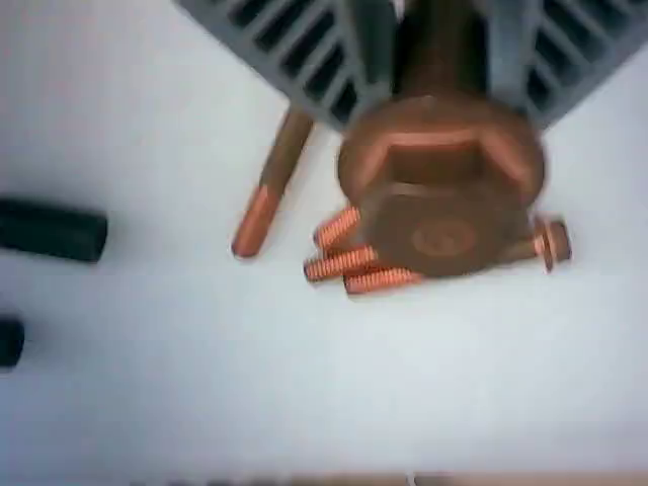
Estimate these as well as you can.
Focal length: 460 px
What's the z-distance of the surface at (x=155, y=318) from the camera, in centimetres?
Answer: 30.0 cm.
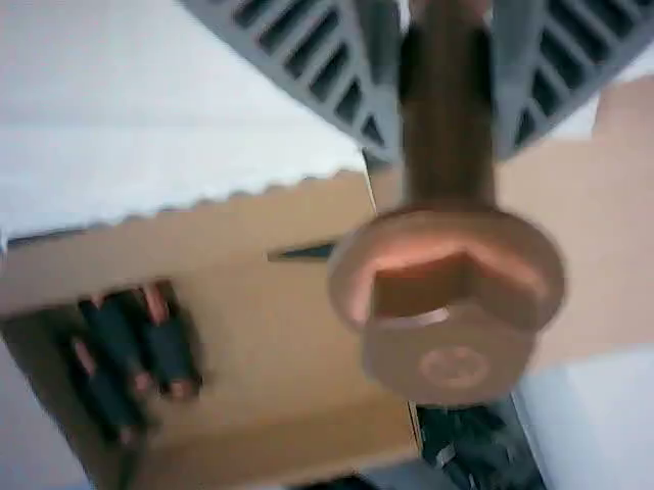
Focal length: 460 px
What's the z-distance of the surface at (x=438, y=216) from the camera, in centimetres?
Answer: 5.7 cm.
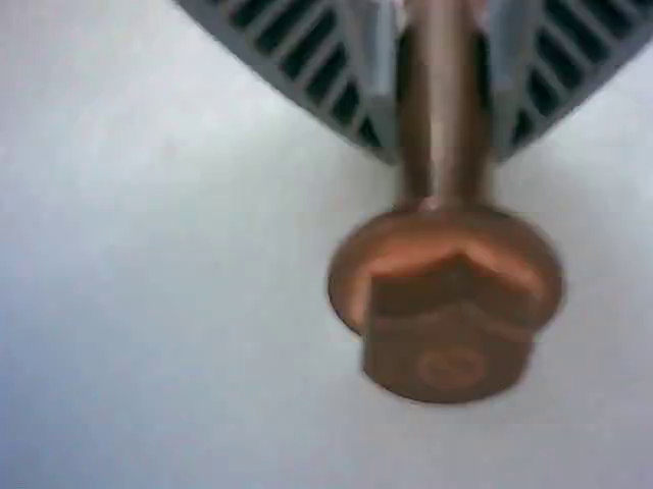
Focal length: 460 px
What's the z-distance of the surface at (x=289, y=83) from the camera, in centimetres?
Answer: 7.4 cm.
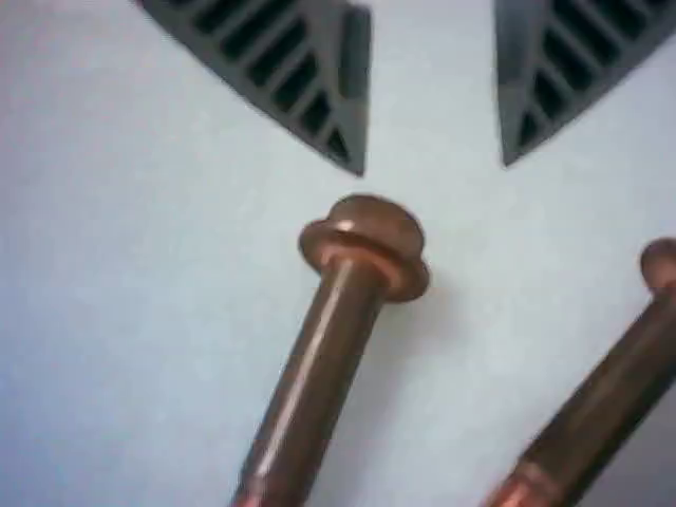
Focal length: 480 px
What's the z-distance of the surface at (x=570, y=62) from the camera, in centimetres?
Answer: 7.9 cm.
